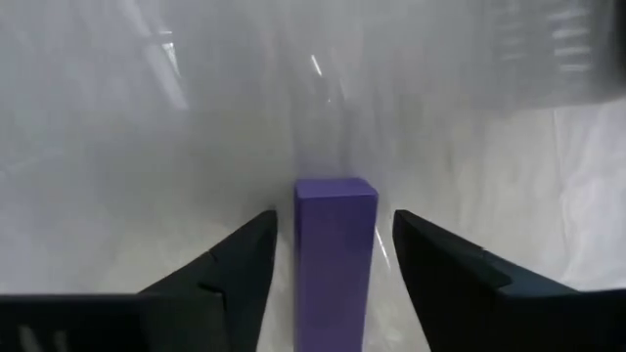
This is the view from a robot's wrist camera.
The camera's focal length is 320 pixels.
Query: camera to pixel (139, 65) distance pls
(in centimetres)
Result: 9.8 cm
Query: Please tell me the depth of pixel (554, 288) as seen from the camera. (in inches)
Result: 2.4 in
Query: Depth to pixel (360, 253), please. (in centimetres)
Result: 10.5 cm
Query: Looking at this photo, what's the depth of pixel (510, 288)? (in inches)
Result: 2.4 in
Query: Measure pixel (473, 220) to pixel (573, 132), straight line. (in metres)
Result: 0.047 m
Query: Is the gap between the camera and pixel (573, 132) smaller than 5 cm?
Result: no
